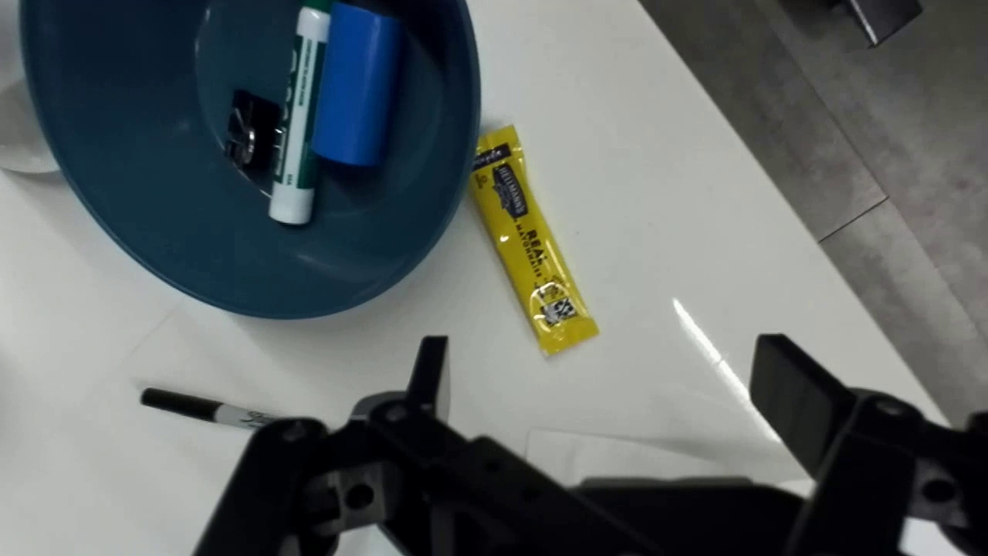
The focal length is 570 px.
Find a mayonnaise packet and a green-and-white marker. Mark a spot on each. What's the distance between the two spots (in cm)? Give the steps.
Mayonnaise packet: at (532, 239), depth ≈ 26.3 cm
Green-and-white marker: at (302, 116), depth ≈ 24.8 cm
Difference in the image plane ≈ 11.5 cm
Depth difference = 26.3 − 24.8 = 1.5 cm
Straight-line distance = √(difference in the image plane² + depth difference²) = √(11.5² + 1.5²) = 11.6 cm
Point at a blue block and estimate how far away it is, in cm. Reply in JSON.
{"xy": [358, 85], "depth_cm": 23.3}
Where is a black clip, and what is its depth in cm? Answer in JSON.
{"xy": [250, 131], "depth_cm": 25.9}
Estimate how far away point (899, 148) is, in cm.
96.7
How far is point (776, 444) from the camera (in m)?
0.279
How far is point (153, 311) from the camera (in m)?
0.327
